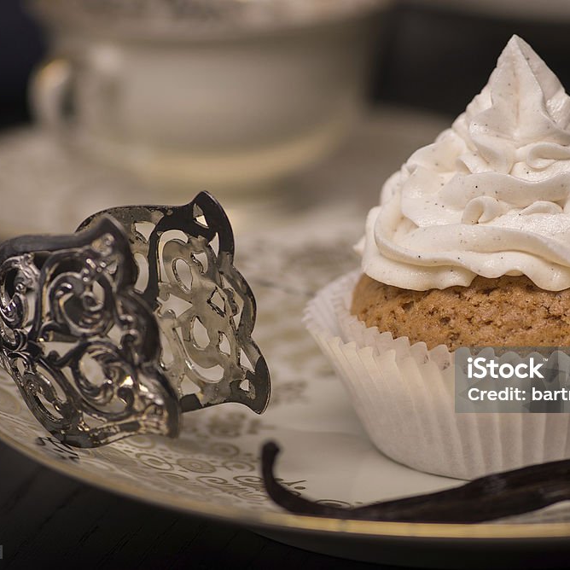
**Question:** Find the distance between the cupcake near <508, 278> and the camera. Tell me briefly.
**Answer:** Estimated at 28.9 centimetres.

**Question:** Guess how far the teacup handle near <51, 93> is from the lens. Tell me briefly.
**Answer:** Depth: 45.3 centimetres.

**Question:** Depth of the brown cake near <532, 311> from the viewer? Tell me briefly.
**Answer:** It's about 28.6 centimetres away.

